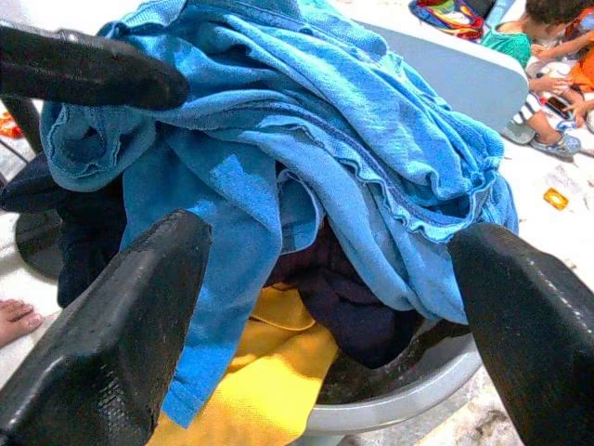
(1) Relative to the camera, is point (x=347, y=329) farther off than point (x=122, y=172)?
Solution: Yes.
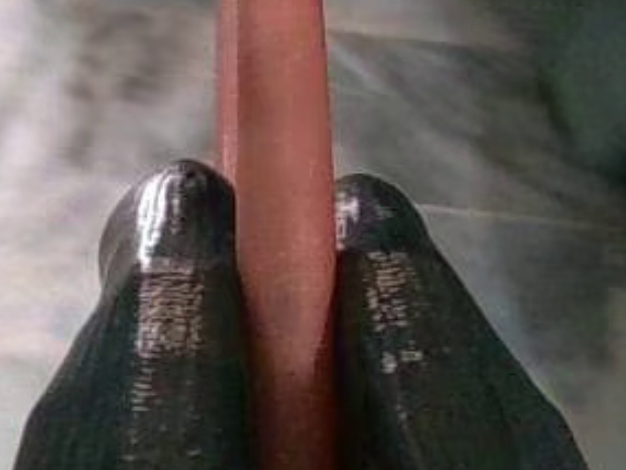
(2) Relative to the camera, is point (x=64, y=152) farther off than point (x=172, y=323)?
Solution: Yes.
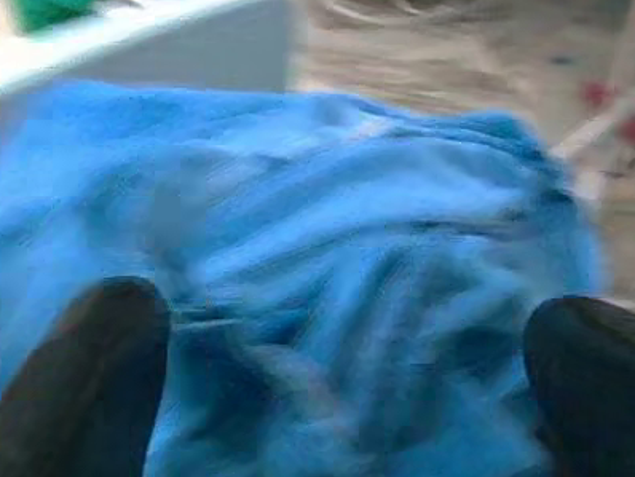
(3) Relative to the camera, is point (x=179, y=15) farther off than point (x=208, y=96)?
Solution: Yes.
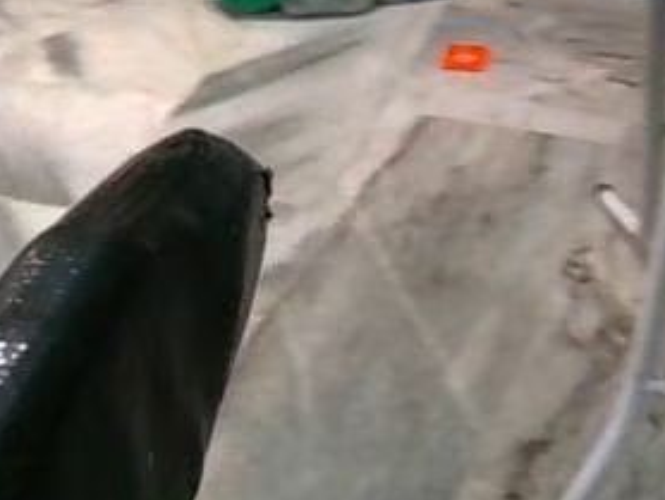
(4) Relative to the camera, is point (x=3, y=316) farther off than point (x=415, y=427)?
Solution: No.
